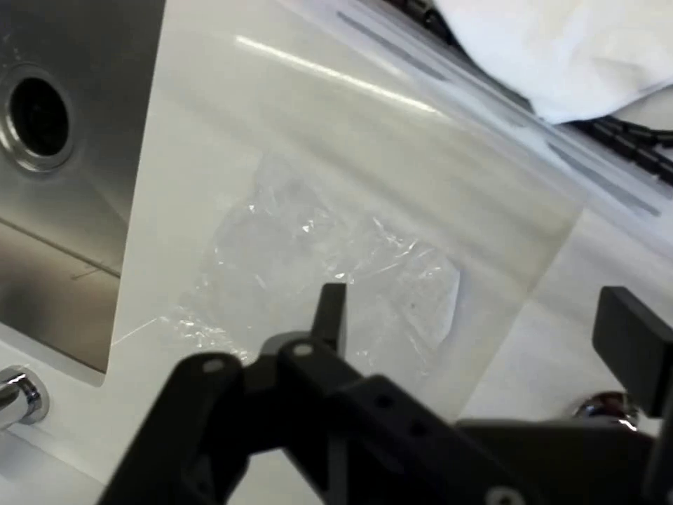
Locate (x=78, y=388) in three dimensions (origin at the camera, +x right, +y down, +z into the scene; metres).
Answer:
(-0.221, 0.118, 0.461)

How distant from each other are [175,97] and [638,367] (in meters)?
0.327

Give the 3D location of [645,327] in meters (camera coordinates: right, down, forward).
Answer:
(0.079, 0.019, 0.126)

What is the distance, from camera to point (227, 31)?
1.095 feet

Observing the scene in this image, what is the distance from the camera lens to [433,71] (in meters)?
0.292

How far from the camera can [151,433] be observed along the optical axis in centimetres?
9.3

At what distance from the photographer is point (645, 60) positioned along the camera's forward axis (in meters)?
0.246

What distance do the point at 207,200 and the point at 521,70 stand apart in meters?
0.224

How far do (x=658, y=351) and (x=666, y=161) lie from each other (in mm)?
176

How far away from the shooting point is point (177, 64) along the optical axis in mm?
354

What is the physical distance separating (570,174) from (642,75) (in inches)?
2.32

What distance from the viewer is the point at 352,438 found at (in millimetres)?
92

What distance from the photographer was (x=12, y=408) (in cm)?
45.0

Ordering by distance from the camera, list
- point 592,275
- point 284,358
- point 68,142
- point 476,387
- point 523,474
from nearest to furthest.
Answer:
point 523,474, point 284,358, point 592,275, point 476,387, point 68,142

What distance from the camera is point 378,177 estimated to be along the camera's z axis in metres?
0.321

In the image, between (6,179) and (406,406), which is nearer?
(406,406)

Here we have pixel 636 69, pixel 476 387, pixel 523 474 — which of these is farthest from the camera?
pixel 476 387

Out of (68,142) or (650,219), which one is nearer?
(650,219)

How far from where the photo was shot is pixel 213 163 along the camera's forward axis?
0.362 meters

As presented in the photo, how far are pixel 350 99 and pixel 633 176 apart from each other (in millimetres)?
167

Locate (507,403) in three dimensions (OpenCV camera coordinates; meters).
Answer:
(0.112, 0.099, 0.328)

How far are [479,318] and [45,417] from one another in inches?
15.75

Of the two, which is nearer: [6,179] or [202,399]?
[202,399]
